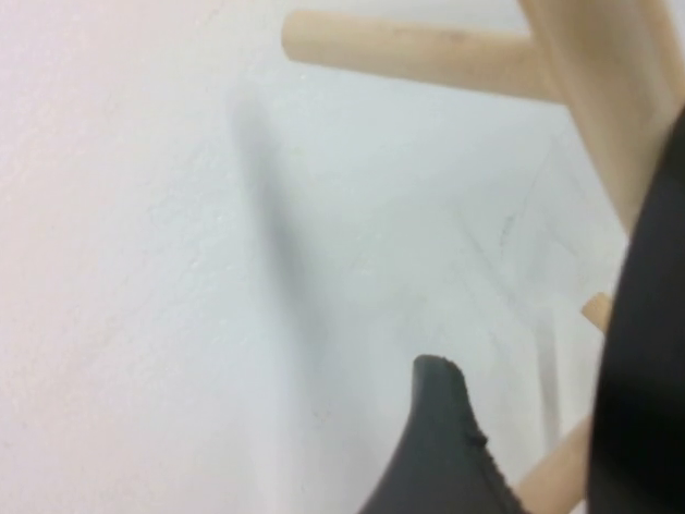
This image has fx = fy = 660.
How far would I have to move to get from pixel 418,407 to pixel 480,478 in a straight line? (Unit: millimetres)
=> 20 millimeters
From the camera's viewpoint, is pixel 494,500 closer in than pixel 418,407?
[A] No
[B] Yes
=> B
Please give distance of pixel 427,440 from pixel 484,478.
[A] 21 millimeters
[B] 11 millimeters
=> B
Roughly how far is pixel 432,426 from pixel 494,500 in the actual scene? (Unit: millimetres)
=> 18 millimeters
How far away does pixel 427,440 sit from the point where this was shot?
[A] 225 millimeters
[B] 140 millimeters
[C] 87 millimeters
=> C
